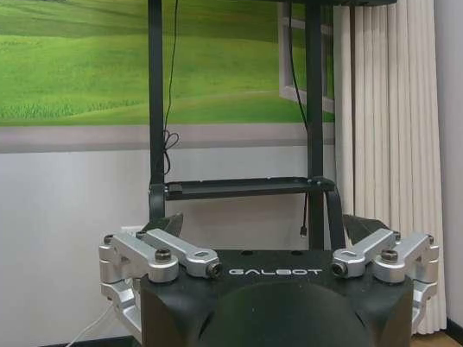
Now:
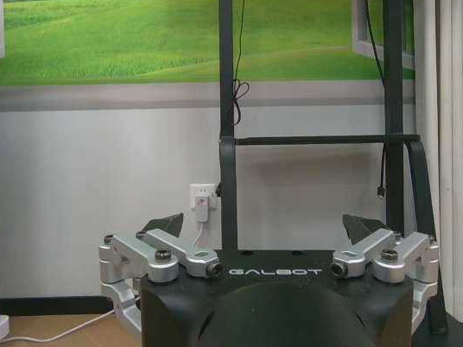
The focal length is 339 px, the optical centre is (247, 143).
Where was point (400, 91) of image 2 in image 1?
[321, 135]
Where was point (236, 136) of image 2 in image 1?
[166, 182]
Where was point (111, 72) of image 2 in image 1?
[34, 114]
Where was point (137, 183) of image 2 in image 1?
[64, 228]
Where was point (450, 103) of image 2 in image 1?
[363, 149]
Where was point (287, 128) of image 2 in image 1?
[217, 169]
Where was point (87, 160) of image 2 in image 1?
[7, 206]
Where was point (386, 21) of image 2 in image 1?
[308, 72]
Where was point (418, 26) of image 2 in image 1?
[337, 77]
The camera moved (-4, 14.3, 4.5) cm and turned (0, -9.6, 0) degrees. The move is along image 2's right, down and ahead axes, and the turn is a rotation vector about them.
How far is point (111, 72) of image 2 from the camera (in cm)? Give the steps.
In image 1: (34, 114)
Lens distortion: small
With the camera's turn undone = (34, 114) rotated by (0, 9.6, 0) degrees = (106, 116)
Disparity in y = 116 - 72 = 44 px
Pixels from centre = 116 - 143 = -27 px
Depth = (focal length * move down - pixels from centre * move ahead) / disparity = (339 * 14.3 - (-27) * 4.5) / 44 = (4847.7 - (-121.5)) / 44 = 4969.2 / 44 = 112.9 cm
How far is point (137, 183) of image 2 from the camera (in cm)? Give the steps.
In image 1: (64, 228)
Lens distortion: small
With the camera's turn undone = (64, 228) rotated by (0, 9.6, 0) degrees = (132, 222)
Disparity in y = 222 - 183 = 39 px
Pixels from centre = 222 - 143 = 79 px
Depth = (focal length * move down - pixels from centre * move ahead) / disparity = (339 * 14.3 - 79 * 4.5) / 39 = (4847.7 - 355.5) / 39 = 4492.2 / 39 = 115.2 cm
